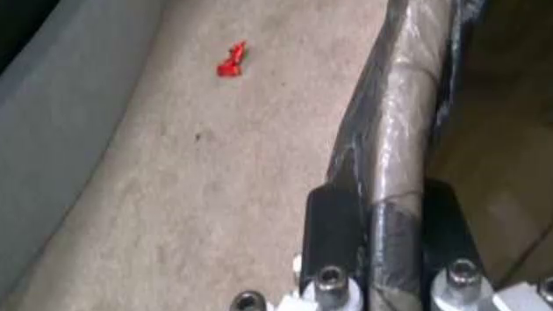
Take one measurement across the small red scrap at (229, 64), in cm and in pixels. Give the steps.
Physical size: about 6.3 cm
Opposite edges: (227, 76), (235, 44)
Size in the image = sqrt((235 - 227)^2 + (76 - 44)^2) = 33 px
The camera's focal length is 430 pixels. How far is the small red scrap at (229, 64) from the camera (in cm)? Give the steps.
Depth = focal length * physical size / size in the image = 430 * 6.3 / 33 = 82.1 cm
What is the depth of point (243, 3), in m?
0.948
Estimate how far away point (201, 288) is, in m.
0.568
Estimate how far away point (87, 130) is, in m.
0.684
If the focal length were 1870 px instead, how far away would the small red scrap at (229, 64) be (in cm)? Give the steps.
Depth = focal length * physical size / size in the image = 1870 * 6.3 / 33 = 357.0 cm
